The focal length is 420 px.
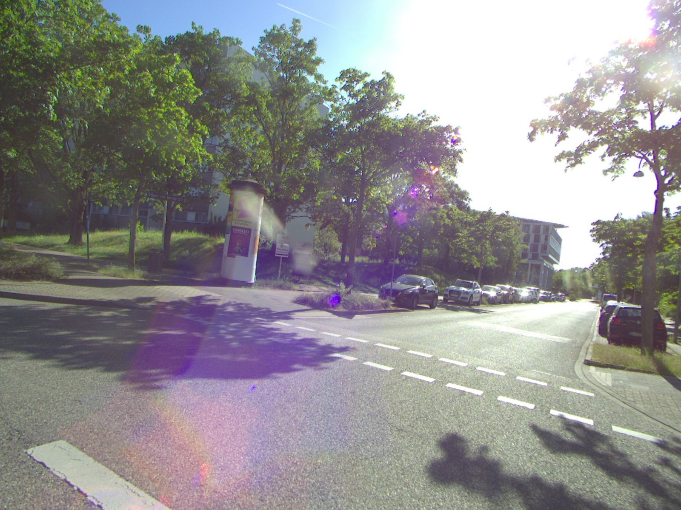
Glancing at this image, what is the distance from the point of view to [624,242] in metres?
26.5

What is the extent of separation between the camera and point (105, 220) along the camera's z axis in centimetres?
5676

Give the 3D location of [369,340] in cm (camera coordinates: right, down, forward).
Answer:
(64, 182, 920)

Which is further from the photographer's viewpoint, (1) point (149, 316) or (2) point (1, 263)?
(2) point (1, 263)

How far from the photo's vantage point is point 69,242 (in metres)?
26.7

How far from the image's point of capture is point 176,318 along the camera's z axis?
9.21m

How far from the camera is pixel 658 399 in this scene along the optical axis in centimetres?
674

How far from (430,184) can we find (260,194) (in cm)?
684

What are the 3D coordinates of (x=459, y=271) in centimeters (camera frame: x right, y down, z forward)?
(1695, 230, 5915)

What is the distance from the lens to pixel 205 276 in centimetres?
1859

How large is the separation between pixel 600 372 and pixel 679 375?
1.79 meters

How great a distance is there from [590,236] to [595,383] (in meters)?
26.0

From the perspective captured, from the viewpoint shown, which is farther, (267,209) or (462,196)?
(462,196)

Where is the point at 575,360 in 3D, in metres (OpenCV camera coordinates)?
(5.93, 2.56, 10.34)

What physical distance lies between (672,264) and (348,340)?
83.3 ft

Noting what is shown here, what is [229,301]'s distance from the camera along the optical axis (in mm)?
12616

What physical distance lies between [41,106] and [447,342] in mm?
11551

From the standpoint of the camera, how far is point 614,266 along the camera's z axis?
29.4 meters

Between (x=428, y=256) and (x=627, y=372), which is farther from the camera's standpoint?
(x=428, y=256)

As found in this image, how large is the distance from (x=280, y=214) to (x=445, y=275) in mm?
32143

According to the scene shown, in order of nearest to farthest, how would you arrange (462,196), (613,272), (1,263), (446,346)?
1. (446,346)
2. (1,263)
3. (613,272)
4. (462,196)

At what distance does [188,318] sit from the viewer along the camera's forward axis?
9.34m

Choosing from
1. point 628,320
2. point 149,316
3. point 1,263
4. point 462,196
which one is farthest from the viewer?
point 462,196
